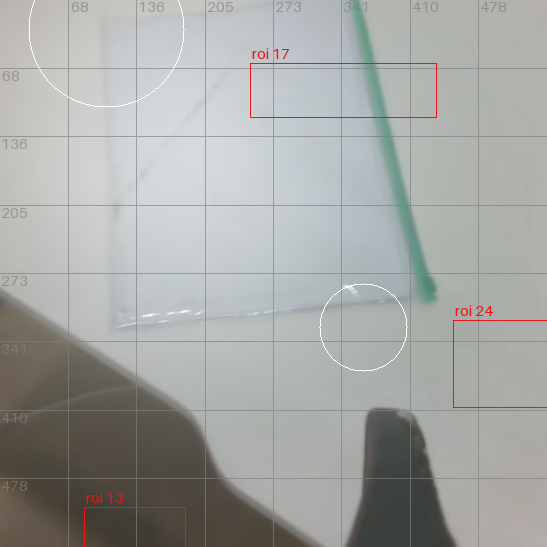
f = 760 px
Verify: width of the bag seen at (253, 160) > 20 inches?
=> No
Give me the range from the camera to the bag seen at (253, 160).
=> Around 23.6 inches.
